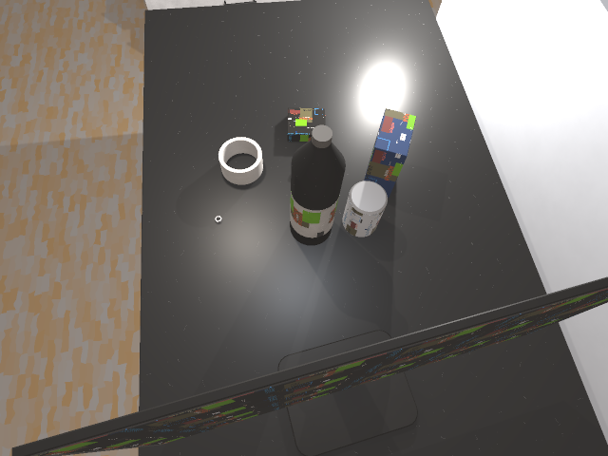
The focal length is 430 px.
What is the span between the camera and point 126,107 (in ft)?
6.971

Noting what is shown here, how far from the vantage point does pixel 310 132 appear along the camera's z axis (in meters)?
0.969

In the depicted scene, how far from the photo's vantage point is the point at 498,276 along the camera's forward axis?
865 mm

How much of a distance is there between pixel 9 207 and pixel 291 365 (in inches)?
67.21

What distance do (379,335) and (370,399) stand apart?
0.371 ft

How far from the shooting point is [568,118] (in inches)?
32.82

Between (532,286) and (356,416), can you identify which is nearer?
(356,416)

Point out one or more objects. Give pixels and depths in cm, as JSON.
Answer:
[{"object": "box", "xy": [304, 123], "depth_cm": 98.0}, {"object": "bottle", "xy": [315, 187], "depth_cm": 67.0}, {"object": "monitor", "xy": [338, 409], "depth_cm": 73.6}]

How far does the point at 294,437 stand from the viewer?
71.5cm

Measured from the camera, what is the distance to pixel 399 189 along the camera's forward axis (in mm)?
945

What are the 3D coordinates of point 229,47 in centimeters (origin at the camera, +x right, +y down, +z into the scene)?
(-19.5, -47.2, 111.2)

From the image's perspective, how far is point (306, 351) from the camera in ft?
2.549

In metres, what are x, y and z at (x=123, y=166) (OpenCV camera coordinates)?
(-0.835, -0.284, 1.976)

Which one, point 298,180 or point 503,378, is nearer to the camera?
point 298,180

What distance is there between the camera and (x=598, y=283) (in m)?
0.345

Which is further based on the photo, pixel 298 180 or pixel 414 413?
pixel 414 413

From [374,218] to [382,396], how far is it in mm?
321

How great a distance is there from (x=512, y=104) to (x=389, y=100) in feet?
0.934
